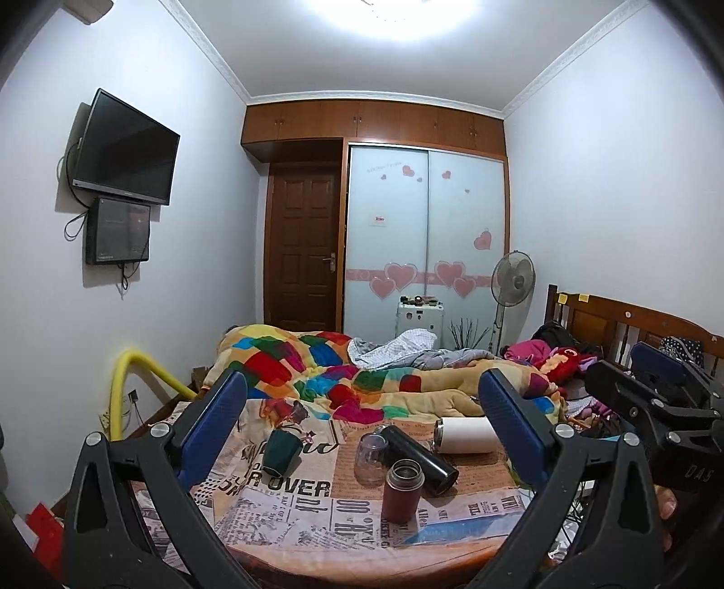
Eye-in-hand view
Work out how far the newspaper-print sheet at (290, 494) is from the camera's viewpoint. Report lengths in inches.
Depth: 16.1 in.
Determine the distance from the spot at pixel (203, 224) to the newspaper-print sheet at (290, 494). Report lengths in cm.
approx 200.3 cm
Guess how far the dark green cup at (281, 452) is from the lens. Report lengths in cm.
It's about 46.3 cm away.
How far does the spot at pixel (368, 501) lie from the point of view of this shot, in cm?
I'd say 40.5 cm.
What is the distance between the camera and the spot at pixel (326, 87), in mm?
2063 mm or so.
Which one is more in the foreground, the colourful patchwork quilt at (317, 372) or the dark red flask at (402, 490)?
Should be the dark red flask.
